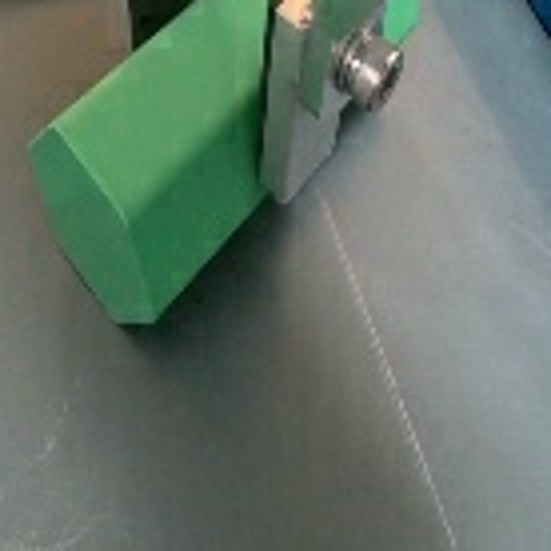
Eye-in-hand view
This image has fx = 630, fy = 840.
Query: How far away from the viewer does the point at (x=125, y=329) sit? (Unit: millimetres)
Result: Around 142 millimetres.
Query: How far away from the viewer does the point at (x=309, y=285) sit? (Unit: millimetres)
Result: Around 155 millimetres.
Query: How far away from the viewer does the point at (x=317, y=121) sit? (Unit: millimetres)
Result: Around 140 millimetres.
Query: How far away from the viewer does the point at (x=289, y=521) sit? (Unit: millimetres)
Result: Around 132 millimetres.
